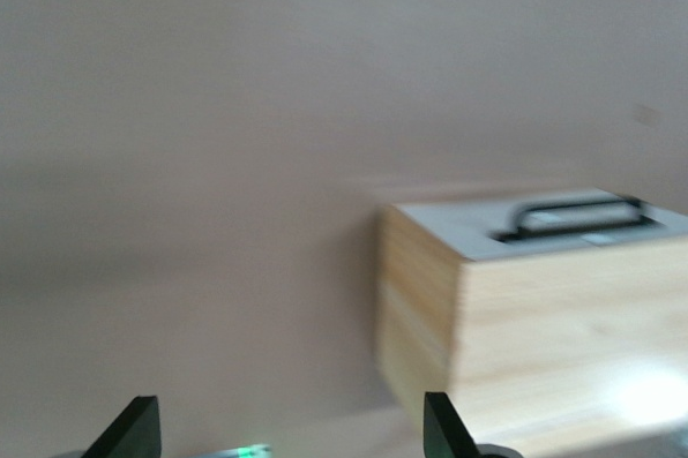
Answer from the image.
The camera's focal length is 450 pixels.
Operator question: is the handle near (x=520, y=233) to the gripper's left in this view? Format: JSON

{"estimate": false}

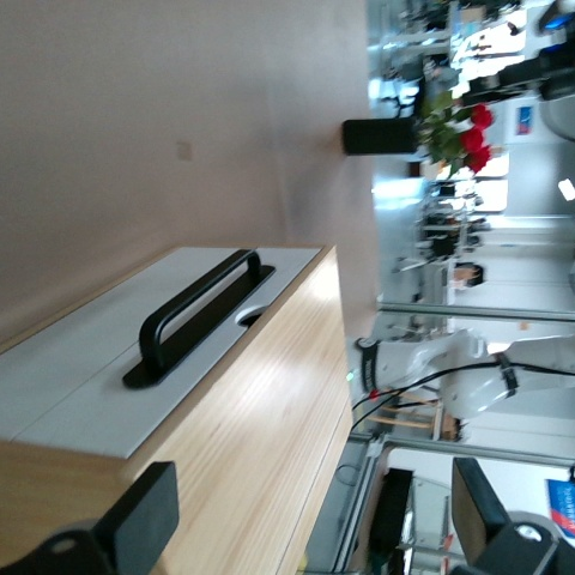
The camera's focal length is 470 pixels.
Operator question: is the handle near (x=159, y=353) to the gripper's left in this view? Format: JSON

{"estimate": true}

